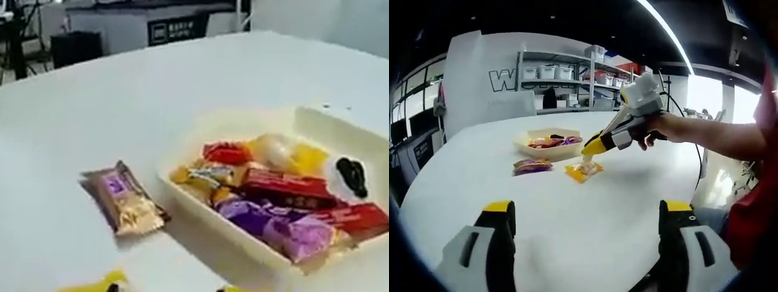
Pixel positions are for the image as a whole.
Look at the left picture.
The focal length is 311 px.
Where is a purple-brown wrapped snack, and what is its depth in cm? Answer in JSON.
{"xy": [121, 198], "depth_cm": 21.8}
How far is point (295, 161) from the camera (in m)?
0.236
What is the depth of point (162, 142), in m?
0.322
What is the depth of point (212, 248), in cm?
19.4
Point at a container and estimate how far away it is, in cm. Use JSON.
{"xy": [380, 164], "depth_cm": 23.2}
